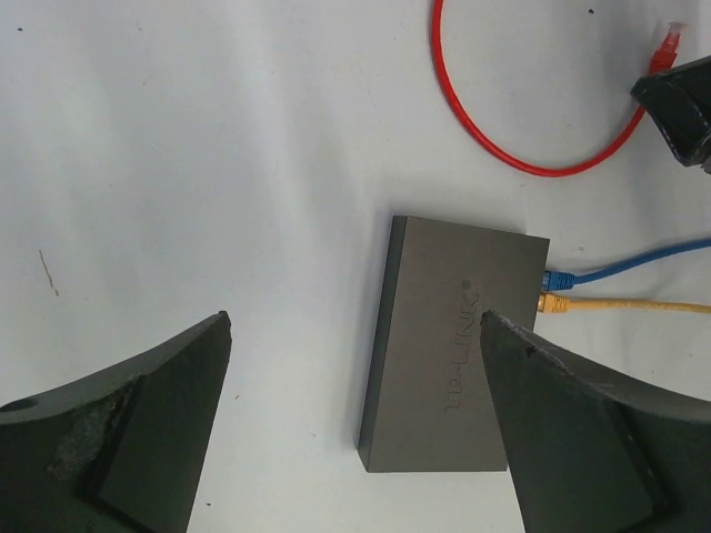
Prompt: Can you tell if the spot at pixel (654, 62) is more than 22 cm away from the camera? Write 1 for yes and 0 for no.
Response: 1

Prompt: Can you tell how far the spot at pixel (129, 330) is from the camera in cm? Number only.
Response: 24.2

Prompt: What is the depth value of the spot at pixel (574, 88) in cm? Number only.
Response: 29.4

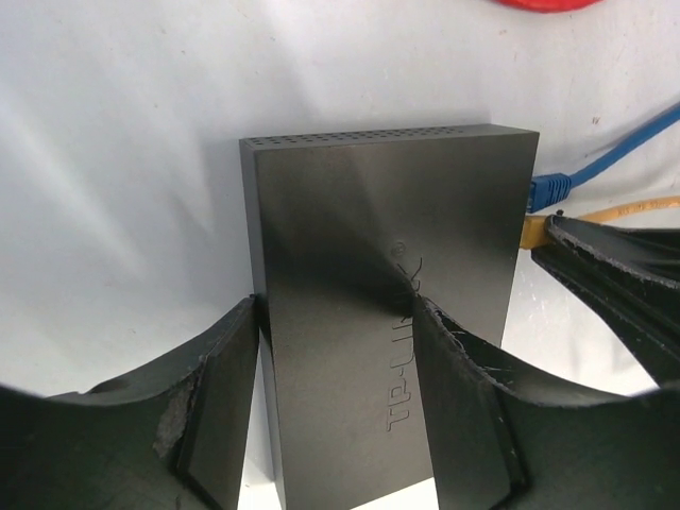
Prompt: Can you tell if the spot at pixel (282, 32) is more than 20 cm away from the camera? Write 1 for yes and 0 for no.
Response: 0

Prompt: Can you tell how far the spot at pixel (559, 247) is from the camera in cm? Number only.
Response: 16.7

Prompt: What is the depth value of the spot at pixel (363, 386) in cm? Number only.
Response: 15.9

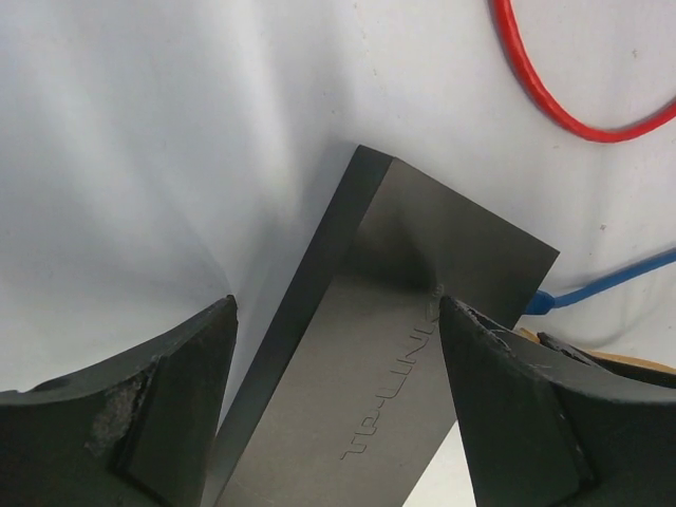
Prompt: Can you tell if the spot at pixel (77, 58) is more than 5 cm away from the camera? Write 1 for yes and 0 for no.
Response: 1

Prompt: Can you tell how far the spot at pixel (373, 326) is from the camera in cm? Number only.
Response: 15.2

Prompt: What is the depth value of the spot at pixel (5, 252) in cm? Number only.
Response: 11.6

